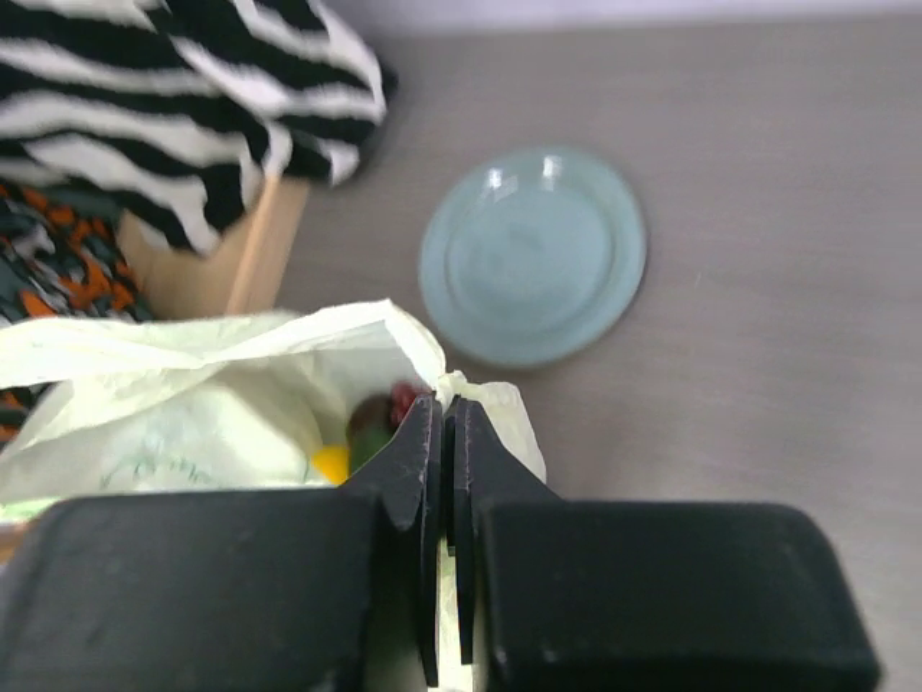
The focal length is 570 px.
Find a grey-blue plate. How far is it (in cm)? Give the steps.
Position in the image: (533, 258)
Edge pixels: (422, 294), (642, 221)
Span in the image = √((642 - 422)² + (294 - 221)²) = 232 px
Real span ≈ 21.6 cm
Depth = focal length · real span / span in the image = 570 · 21.6 / 232 = 53.1 cm
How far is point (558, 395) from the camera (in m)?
0.51
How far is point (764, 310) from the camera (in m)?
0.46
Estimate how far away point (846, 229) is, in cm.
44.7
